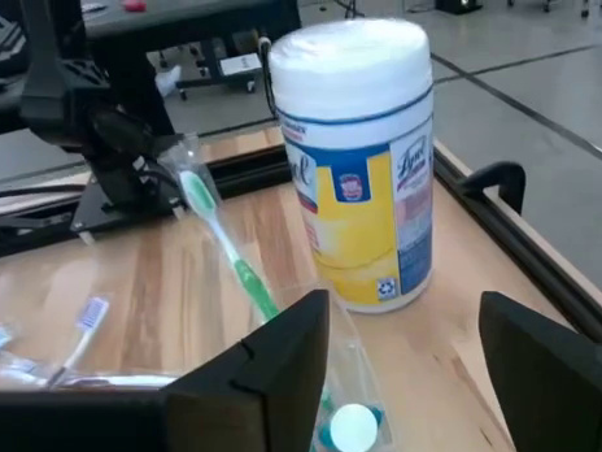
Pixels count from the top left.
The toothbrush at x=95, y=309 lies to the gripper's left.
To be level with the toothbrush at x=95, y=309, the gripper must still advance 0.237 m.
